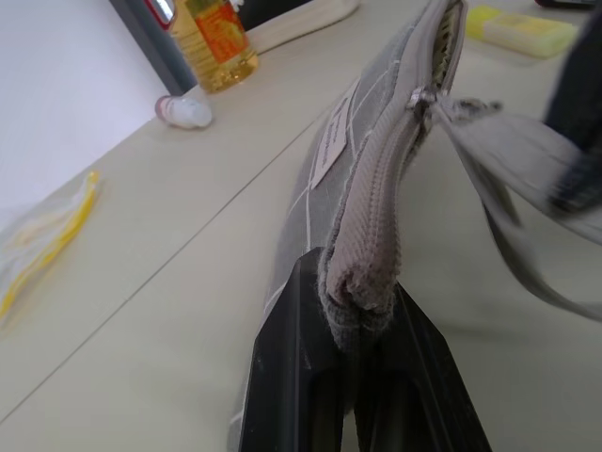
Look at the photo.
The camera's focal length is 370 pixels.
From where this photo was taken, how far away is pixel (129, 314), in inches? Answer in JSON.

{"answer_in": 9.1}

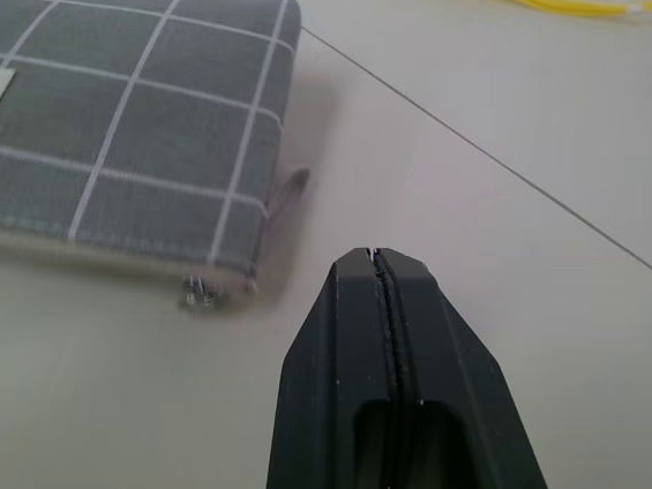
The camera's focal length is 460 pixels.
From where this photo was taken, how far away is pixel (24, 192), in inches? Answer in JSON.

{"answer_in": 5.2}

